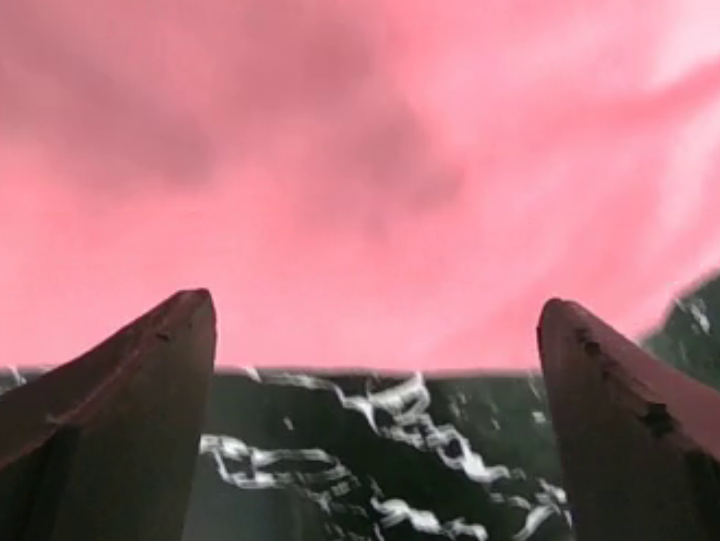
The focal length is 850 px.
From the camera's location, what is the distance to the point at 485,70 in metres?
0.160

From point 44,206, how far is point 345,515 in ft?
0.579

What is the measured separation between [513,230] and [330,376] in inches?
3.73

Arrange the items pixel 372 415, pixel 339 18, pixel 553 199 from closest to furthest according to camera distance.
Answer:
pixel 339 18
pixel 553 199
pixel 372 415

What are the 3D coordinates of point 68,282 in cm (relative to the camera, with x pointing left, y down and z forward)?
(6.5, 0.2, 19.4)

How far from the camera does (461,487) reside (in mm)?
313

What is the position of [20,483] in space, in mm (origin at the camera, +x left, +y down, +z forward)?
(28, 18, 73)

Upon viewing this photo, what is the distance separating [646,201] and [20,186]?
13.2 centimetres

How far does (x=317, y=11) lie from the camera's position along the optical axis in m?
0.154

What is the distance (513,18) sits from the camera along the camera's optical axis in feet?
0.507

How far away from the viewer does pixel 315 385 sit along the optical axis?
26.1 centimetres

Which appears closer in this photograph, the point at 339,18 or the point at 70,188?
the point at 339,18

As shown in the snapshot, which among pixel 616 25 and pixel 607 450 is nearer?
pixel 607 450

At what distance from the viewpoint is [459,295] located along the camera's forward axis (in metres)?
0.197

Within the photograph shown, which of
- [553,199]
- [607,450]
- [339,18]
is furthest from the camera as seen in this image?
[553,199]

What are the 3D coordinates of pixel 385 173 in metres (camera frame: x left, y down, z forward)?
(-0.005, -0.020, 0.175)

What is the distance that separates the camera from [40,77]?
16.3 cm

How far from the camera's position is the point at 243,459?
27.9 cm

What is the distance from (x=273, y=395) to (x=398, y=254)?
0.089 metres

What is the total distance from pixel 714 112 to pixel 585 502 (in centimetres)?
8.7

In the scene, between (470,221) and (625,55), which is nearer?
(625,55)

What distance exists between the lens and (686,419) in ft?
0.292

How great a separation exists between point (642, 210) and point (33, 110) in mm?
127
